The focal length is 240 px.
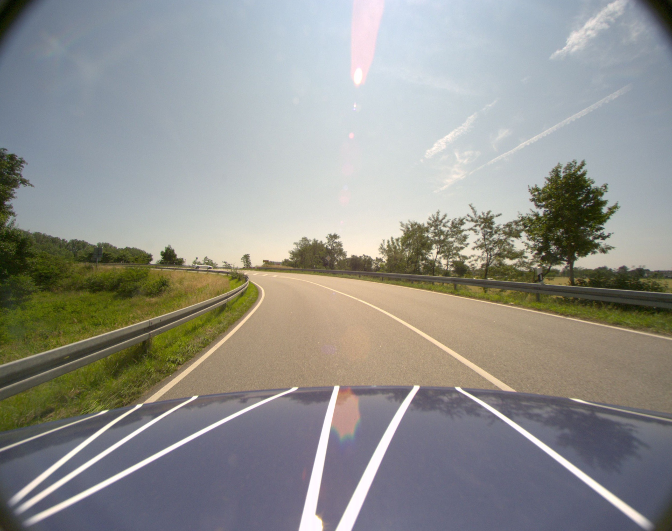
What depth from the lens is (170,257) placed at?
72924 mm

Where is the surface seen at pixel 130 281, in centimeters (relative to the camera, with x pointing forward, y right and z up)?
(3654, -3197, -204)

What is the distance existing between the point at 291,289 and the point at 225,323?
935 centimetres

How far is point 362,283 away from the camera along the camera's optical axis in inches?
737

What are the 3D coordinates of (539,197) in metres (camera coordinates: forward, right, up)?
(11.04, 9.44, 3.30)

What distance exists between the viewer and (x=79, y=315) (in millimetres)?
22684

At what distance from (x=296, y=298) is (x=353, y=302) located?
11.4 ft

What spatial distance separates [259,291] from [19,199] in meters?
28.3

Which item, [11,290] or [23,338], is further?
[11,290]

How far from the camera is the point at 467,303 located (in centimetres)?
907

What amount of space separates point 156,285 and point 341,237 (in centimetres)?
2860

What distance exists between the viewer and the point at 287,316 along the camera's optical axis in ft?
25.6

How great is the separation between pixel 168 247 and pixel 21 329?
61285 mm

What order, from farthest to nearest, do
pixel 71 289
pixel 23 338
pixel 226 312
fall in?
pixel 71 289 > pixel 23 338 > pixel 226 312

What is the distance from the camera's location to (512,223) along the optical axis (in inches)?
676

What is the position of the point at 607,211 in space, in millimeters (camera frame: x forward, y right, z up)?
(10677, 12238, 2536)

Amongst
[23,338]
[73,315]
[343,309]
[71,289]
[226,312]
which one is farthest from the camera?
[71,289]

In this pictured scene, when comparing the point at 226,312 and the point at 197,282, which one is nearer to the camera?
the point at 226,312

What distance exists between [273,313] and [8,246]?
3142 centimetres

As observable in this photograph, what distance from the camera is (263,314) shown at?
8.40 meters

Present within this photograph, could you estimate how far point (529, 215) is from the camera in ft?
40.2

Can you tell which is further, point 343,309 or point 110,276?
point 110,276

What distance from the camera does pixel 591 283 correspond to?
30.6 ft
